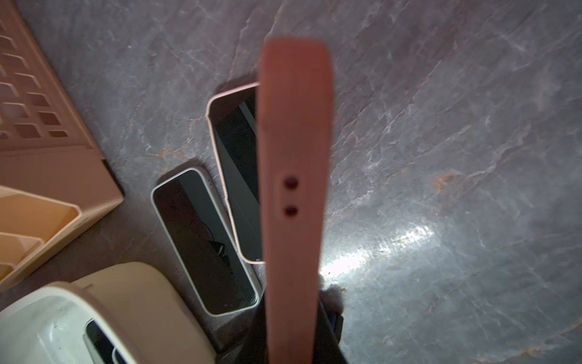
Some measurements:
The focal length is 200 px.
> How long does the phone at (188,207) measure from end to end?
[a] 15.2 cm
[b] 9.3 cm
a
